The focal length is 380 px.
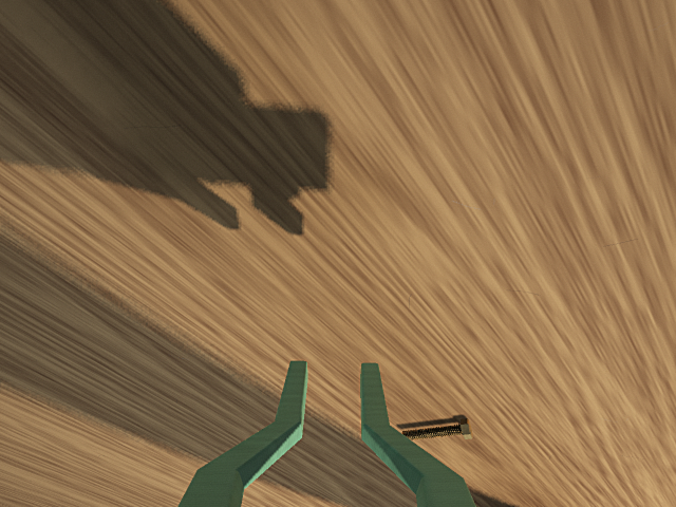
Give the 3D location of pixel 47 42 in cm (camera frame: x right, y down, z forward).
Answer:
(-8.6, -6.2, 11.3)

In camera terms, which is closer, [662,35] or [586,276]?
[662,35]

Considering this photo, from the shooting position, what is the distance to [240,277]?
167mm

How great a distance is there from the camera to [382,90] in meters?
0.113

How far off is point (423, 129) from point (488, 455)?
0.748ft

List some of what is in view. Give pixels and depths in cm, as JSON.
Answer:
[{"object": "bolt", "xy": [442, 431], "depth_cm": 22.4}]

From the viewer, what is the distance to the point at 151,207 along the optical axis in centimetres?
14.7

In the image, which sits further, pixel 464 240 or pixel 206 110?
pixel 464 240

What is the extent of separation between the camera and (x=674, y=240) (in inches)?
5.35

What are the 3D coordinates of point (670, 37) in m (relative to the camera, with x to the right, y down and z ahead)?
(0.086, -0.056, 0.098)

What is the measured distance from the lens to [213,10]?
0.104 m

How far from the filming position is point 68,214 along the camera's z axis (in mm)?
153

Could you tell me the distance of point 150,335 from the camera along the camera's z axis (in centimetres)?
20.0

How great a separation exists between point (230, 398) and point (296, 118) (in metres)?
0.181

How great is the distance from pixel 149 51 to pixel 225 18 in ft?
0.085

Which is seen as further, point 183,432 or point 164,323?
point 183,432

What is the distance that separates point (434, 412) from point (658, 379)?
11.1 cm

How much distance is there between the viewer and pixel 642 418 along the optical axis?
208mm
